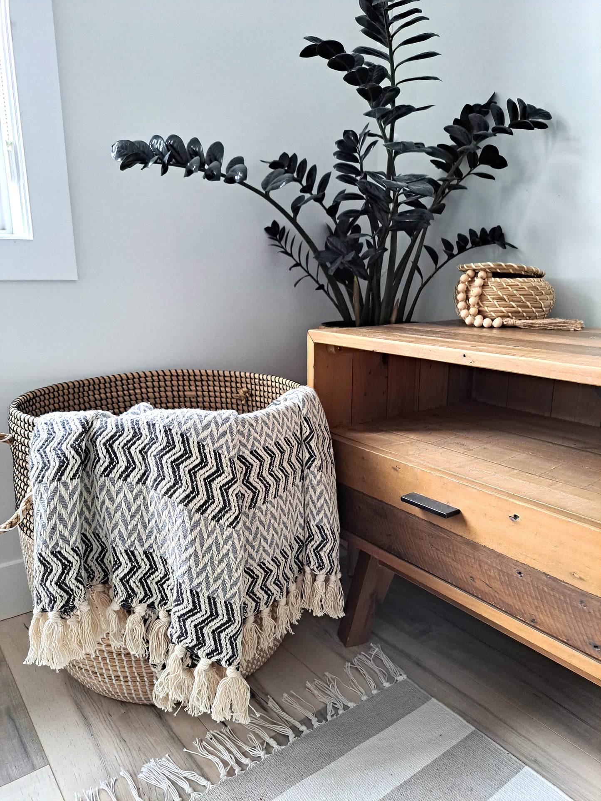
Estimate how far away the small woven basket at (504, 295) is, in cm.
113.2
